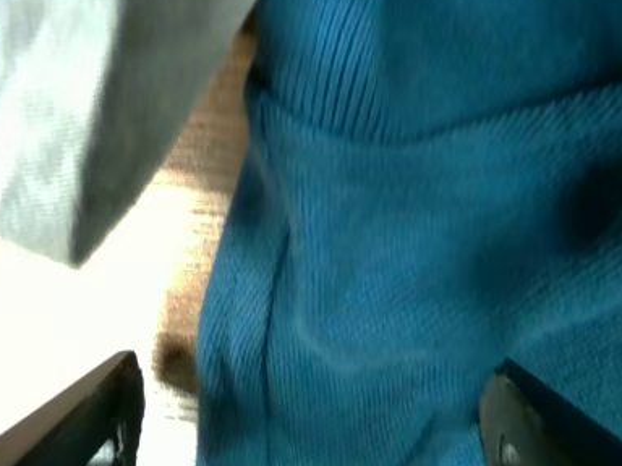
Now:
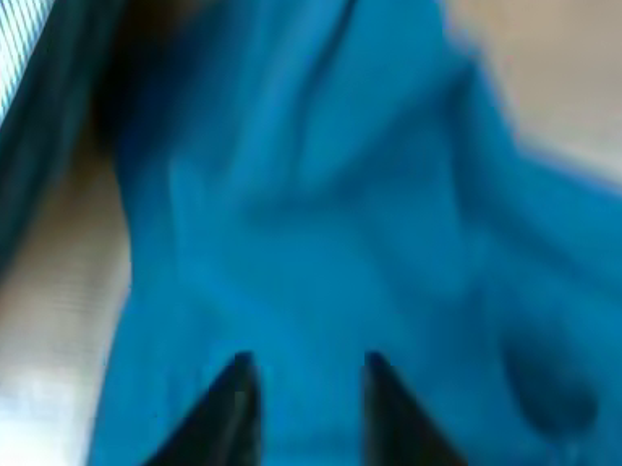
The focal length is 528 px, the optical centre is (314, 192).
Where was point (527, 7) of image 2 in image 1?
out of view
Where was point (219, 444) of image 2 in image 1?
on the gripper
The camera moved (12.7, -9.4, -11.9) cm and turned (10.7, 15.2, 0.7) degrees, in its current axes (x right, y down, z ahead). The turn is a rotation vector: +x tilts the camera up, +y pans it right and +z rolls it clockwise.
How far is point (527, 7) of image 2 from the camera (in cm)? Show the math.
Same point in image 1: out of view, so can't triangulate
Estimated depth ≈ 27.9 cm
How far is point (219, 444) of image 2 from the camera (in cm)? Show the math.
Same point in image 1: it moves with the camera, so can't triangulate
Estimated depth ≈ 6.3 cm
